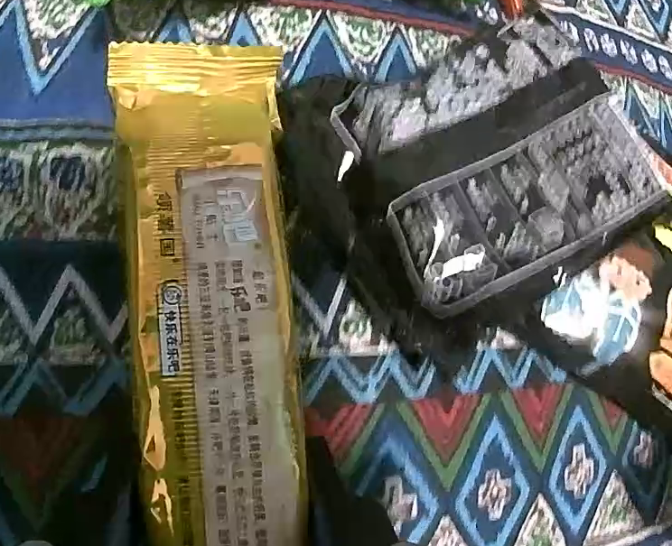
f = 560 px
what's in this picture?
A long shiny gold pack with Chinese text lies on a colourful geometric-patterned cloth, next to some black printed packaging.
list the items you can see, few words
gold wrapper pack, black printed packaging, patterned cloth
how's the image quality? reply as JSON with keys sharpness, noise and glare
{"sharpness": "soft", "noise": "grainy", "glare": "bright reflections on the shiny packaging"}
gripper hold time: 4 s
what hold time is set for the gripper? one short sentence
The gripper hold time is 4 s.
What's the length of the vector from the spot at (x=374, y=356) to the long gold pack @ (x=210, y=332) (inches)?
2.3 inches.
